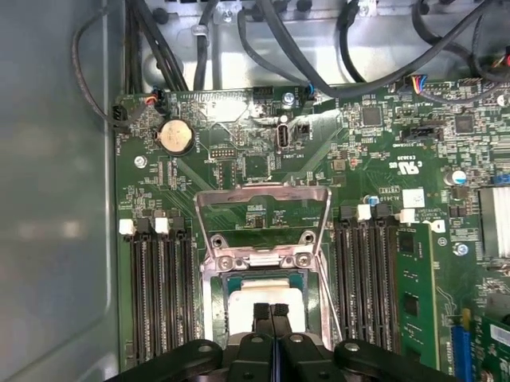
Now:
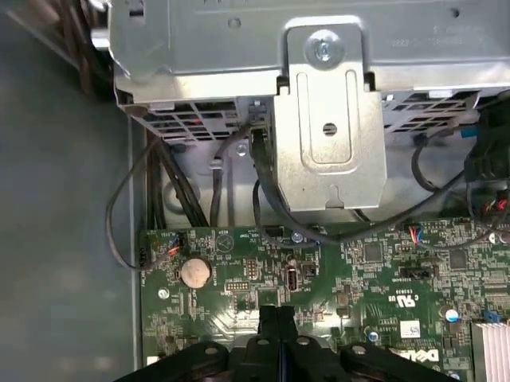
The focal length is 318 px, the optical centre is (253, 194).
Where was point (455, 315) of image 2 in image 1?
[463, 177]
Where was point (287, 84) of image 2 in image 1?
out of view
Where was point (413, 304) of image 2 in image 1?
[416, 171]
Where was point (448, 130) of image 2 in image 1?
out of view
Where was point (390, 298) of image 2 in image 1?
[391, 165]
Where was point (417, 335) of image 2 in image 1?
[422, 204]
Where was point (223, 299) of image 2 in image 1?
[207, 167]
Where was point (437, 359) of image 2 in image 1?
[443, 230]
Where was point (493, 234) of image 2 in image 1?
[502, 96]
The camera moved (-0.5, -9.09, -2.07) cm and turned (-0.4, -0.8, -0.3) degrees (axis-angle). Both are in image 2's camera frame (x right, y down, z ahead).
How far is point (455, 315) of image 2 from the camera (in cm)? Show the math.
Match in image 1: (463, 177)
Lens distortion: small
Without the rotation = (463, 177) rotated by (0.4, 0.8, 0.3) degrees = (470, 176)
Parallax in y = 176 - 315 = -139 px
Pixels from centre = 176 - 194 = -18 px
Depth = (focal length × move down - pixels from centre × move ahead) / parallax = (318 × (-9.09) - (-18) × (-2.07)) / (-139) = (-2890.62 - 37.26) / (-139) = -2927.88 / (-139) = 21.1 cm
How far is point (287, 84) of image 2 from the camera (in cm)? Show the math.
Match in image 1: out of view, so can't triangulate
Estimated depth ≈ 14.5 cm
